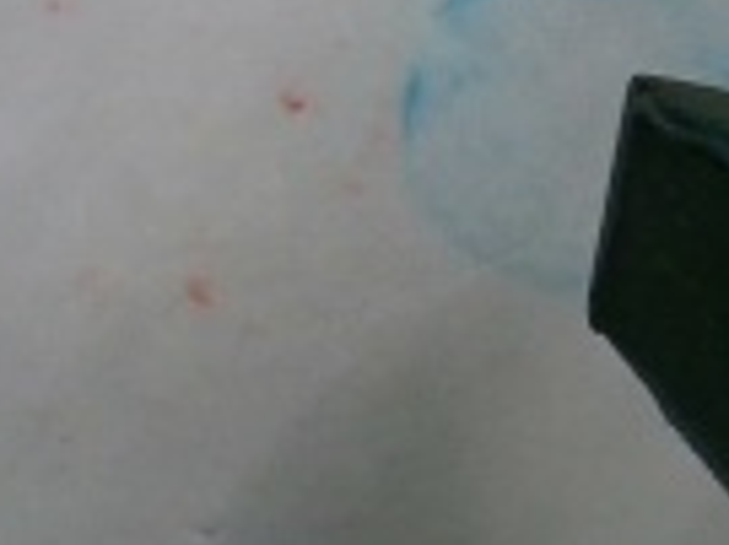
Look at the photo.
Along the camera's viewing axis, pixel column 191, row 207 is 6 inches out.
distance from pixel column 639, row 391 to pixel column 191, row 207 is roughly 2 inches
In camera coordinates, pixel column 272, row 137 has a depth of 6 inches.
Of the pair pixel column 639, row 294 and pixel column 62, row 223, the one farther out is pixel column 62, row 223.
Pixel column 45, row 428 has a depth from the camera of 6 inches.
From where the picture was taken, pixel column 137, row 466 is about 5 inches away.
